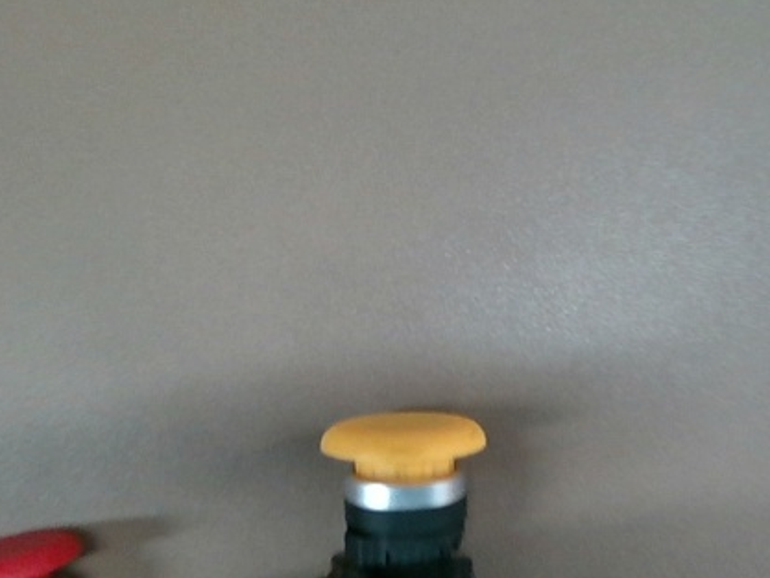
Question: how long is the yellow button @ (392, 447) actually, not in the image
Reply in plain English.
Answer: Maybe 4.0 centimeters.

